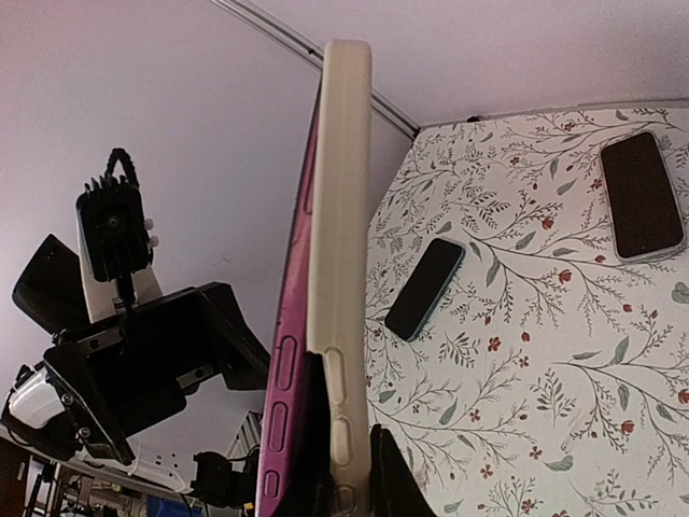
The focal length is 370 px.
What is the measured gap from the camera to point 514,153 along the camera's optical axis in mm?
470

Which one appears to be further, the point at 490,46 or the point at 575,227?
the point at 490,46

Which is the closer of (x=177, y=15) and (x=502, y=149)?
(x=502, y=149)

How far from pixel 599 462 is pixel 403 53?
2.009 feet

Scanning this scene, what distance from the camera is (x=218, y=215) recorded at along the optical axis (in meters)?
0.67

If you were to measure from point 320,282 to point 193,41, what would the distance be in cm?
71.8

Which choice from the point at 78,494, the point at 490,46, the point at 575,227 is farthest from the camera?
the point at 78,494

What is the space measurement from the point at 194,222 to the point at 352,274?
25.85 inches

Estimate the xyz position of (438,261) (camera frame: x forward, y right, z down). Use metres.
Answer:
(0.494, 0.127, 0.006)

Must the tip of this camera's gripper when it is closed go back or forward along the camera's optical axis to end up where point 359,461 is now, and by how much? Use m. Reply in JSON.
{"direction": "back", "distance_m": 0.027}

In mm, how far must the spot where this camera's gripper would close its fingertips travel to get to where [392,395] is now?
387

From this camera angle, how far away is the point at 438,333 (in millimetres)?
442

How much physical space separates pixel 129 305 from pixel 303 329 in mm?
171

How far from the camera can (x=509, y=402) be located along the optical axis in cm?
31.8

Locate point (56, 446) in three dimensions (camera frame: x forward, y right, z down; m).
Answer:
(0.342, -0.393, 0.257)

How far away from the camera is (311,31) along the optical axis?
0.60 metres

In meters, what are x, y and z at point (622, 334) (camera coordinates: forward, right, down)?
(0.252, 0.240, 0.068)

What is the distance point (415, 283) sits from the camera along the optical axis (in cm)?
51.2

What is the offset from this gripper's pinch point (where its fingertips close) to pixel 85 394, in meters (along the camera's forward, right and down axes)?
(0.033, -0.117, 0.009)

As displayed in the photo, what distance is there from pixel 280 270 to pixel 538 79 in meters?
0.58

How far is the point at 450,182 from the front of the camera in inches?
22.24

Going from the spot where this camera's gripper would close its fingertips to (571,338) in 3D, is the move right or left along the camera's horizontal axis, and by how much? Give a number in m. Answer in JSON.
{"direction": "right", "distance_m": 0.209}

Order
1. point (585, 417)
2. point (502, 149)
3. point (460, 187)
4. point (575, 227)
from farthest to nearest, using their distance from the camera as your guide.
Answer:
point (460, 187) > point (502, 149) > point (575, 227) > point (585, 417)

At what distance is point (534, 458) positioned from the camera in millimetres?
265

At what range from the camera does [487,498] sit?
0.915 feet

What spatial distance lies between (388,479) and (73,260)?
26.3cm

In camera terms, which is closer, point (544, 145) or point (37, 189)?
point (544, 145)
